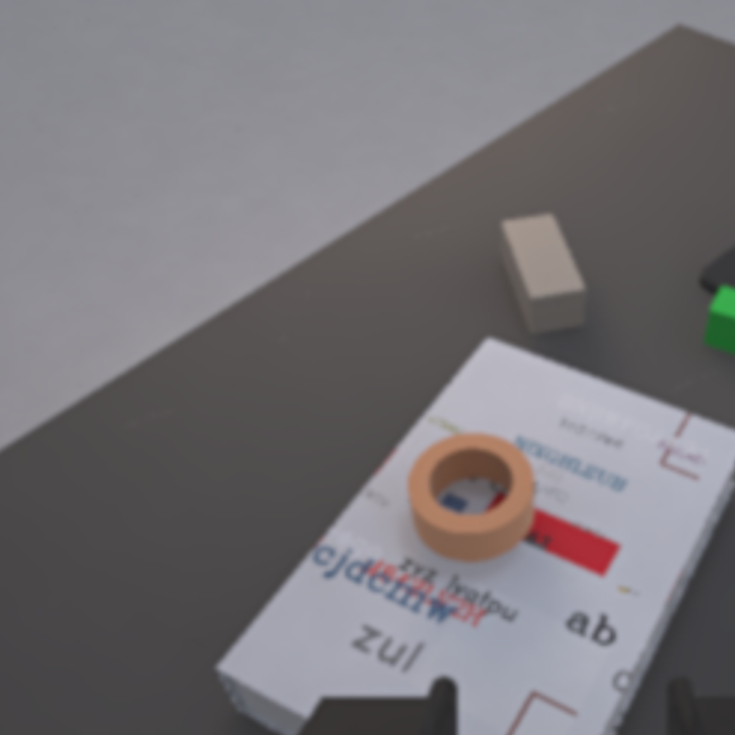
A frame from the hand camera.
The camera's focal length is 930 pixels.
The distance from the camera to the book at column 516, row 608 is 0.328 meters.
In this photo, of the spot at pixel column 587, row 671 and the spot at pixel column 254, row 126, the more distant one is the spot at pixel column 254, row 126.
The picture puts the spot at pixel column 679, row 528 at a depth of 0.341 meters.
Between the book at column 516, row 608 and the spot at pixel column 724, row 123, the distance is 0.410 meters.
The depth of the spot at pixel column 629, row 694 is 0.330 meters.
